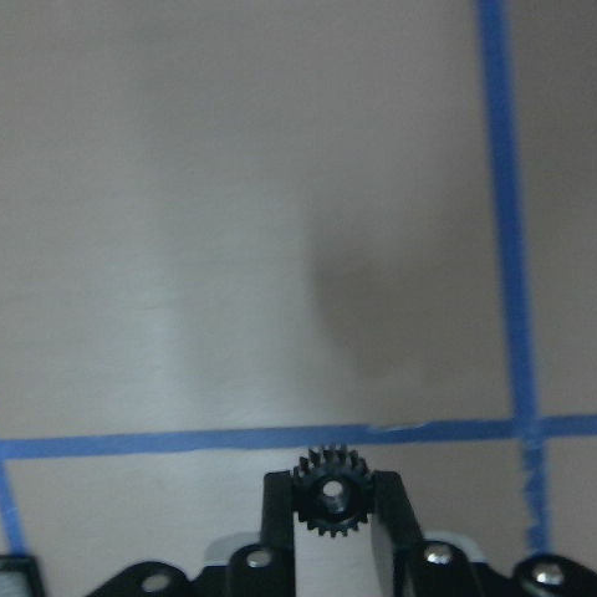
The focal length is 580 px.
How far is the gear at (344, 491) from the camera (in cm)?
14.9
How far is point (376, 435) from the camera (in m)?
0.244
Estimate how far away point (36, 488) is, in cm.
27.0
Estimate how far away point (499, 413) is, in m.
0.236
